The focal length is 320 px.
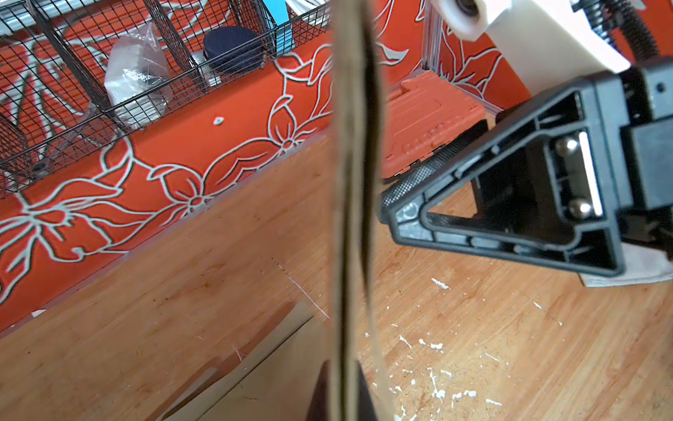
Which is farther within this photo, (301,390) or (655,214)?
(301,390)

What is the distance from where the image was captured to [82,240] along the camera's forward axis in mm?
573

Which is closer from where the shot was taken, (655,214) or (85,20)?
(655,214)

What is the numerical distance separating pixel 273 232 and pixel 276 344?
19.1cm

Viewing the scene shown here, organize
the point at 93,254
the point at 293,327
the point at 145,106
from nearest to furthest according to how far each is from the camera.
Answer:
1. the point at 145,106
2. the point at 293,327
3. the point at 93,254

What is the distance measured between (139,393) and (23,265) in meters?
0.289

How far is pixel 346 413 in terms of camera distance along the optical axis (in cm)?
7.7

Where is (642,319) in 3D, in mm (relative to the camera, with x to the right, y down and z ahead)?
(425, 141, 441)

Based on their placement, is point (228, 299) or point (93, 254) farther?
point (93, 254)

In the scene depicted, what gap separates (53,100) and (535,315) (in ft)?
2.395

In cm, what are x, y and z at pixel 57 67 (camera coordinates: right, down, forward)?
(-36.3, -17.5, 41.1)

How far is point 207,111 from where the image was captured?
0.583 metres

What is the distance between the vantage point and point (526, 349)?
0.441 meters

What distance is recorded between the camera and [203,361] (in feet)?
1.619

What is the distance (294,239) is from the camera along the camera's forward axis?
593mm

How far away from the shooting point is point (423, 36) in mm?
805

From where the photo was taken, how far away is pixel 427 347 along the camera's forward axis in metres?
0.460

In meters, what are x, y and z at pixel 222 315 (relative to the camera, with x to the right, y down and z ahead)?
(-0.185, 0.160, 0.530)

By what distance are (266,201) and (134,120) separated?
30.5cm

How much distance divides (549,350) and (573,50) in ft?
1.415

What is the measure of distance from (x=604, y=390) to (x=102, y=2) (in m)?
0.773

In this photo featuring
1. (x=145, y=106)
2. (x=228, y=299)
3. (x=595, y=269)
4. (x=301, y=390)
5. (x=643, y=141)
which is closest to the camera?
(x=643, y=141)

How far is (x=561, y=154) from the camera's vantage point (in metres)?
0.138
